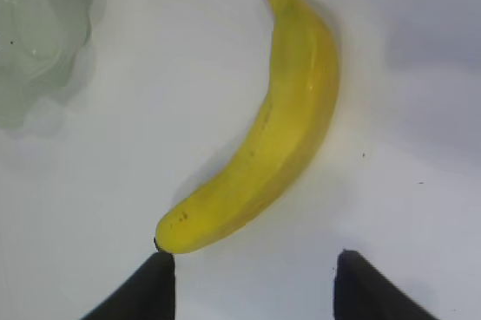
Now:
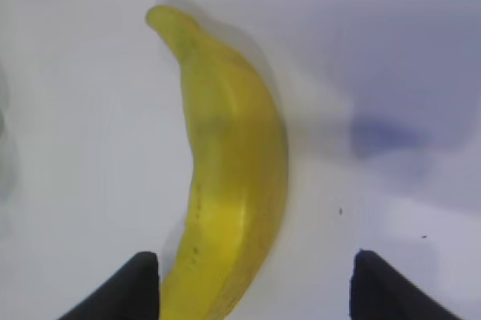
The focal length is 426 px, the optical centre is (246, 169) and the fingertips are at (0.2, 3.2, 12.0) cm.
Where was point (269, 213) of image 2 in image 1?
[312, 143]
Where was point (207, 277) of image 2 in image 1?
[254, 175]
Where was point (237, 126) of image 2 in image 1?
[311, 76]
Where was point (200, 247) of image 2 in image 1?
[256, 152]
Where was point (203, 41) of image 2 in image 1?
[299, 4]
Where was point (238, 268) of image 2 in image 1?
[279, 175]
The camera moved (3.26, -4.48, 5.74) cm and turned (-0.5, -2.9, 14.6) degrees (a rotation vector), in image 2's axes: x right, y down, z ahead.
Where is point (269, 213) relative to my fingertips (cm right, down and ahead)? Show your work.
Match in image 1: (312, 143)
Lens distortion: small
Corrected for the turn = (312, 143) rotated by (0.5, 2.9, -14.6) degrees = (325, 120)
Shift in y = 120 - 213 = -93 px
Pixels from centre = 120 - 169 = -49 px
Depth = (focal length * move down - pixels from centre * move ahead) / shift = (426 * (-4.48) - (-49) * 5.74) / (-93) = (-1908.48 - (-281.26)) / (-93) = -1627.22 / (-93) = 17.5 cm
Right of the camera = (x - centre x) * depth / focal length = (269 - 246) * 17.5 / 426 = 0.9 cm
Down from the camera = (y - centre y) * depth / focal length = (213 - 169) * 17.5 / 426 = 1.8 cm
From the fingertips = (right, down, depth) - fingertips = (0.9, 1.8, 17.5) - (0.2, 3.2, 12.0) = (0.7, -1.4, 5.5) cm
Is that point where the fingertips would close? no
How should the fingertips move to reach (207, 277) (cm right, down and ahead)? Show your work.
Match in image 1: (254, 175)
Lens distortion: small
Corrected for the turn = (254, 175) rotated by (0.5, 2.9, -14.6) degrees = (276, 166)
Shift in y = 166 - 277 = -111 px
Pixels from centre = 166 - 169 = -3 px
Depth = (focal length * move down - pixels from centre * move ahead) / shift = (426 * (-4.48) - (-3) * 5.74) / (-111) = (-1908.48 - (-17.22)) / (-111) = -1891.26 / (-111) = 17.0 cm
Right of the camera = (x - centre x) * depth / focal length = (207 - 246) * 17.0 / 426 = -1.6 cm
Down from the camera = (y - centre y) * depth / focal length = (277 - 169) * 17.0 / 426 = 4.3 cm
From the fingertips = (right, down, depth) - fingertips = (-1.6, 4.3, 17.0) - (0.2, 3.2, 12.0) = (-1.8, 1.1, 5.0) cm
Is that point where the fingertips would close? no
